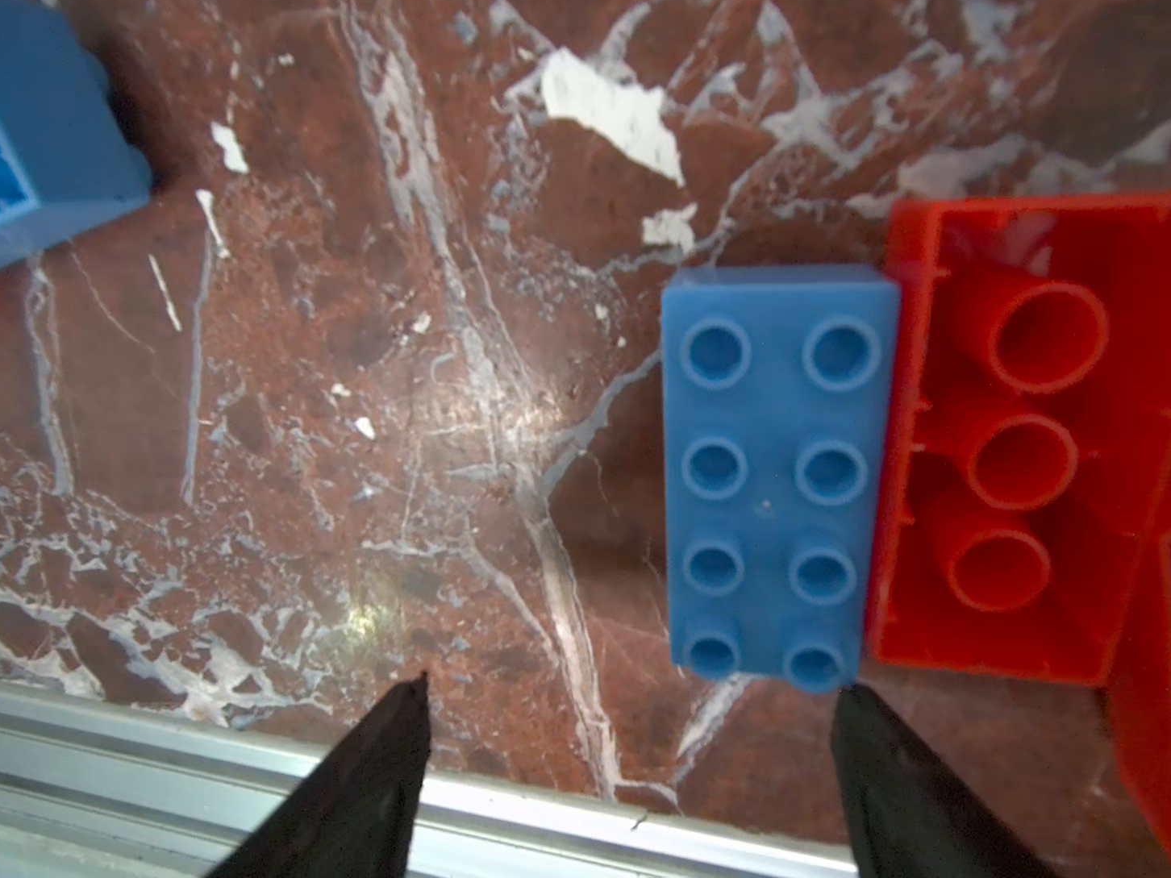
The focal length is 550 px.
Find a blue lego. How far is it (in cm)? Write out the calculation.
Location: (780, 339)
Edge pixels: (665, 459), (877, 483)
Size in pixels = √((877 − 665)² + (483 − 459)²) = 213 px
Actual size ≈ 3.0 cm
Distance from the camera = focal length × actual size ÷ size in pixels = 550 × 3.0 ÷ 213 = 7.7 cm
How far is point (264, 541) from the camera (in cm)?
13.5
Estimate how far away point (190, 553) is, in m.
0.14
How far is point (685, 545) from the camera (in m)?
0.09
